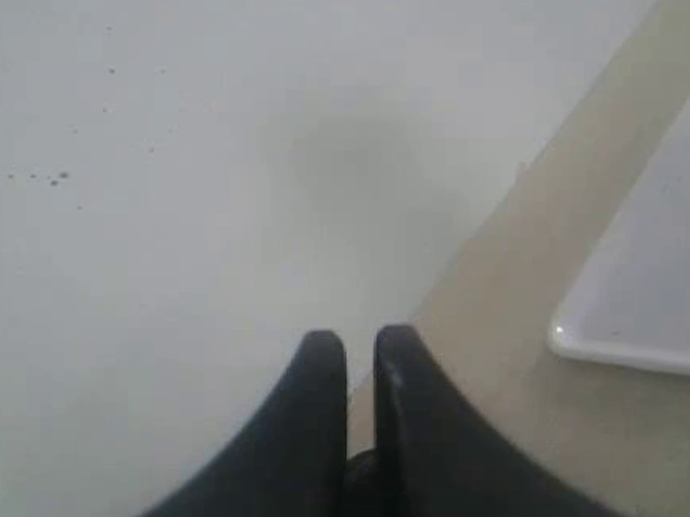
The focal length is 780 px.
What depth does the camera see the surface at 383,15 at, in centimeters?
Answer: 64.0 cm
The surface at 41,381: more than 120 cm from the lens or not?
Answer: no
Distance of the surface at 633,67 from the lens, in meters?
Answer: 0.678 m
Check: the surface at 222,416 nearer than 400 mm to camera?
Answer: no
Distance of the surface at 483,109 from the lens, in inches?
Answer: 27.1 in
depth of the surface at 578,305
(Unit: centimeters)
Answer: 52.0 cm
